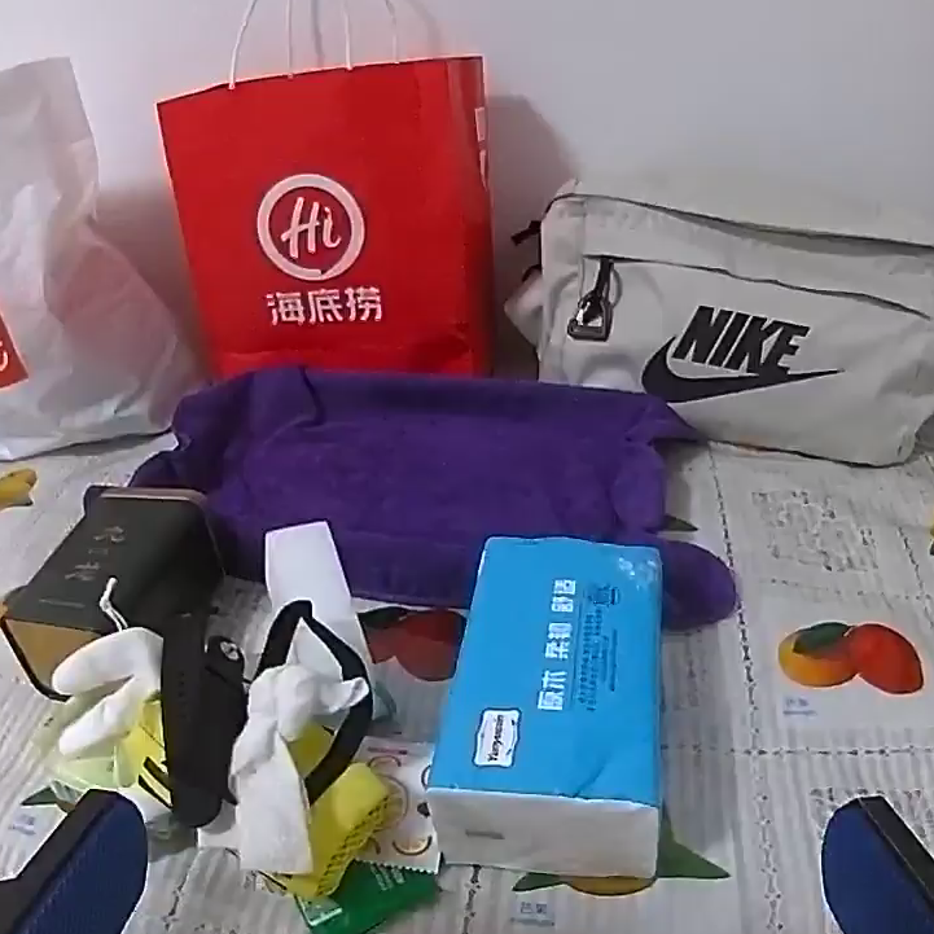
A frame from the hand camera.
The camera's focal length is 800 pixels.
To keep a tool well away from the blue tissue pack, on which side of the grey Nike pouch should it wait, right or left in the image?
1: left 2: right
2
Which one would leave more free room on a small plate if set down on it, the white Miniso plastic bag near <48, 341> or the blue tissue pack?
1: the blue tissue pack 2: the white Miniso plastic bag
1
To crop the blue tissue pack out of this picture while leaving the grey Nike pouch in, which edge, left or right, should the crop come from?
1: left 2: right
1
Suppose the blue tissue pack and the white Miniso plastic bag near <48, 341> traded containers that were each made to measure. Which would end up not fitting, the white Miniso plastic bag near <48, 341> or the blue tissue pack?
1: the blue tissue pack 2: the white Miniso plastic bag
2
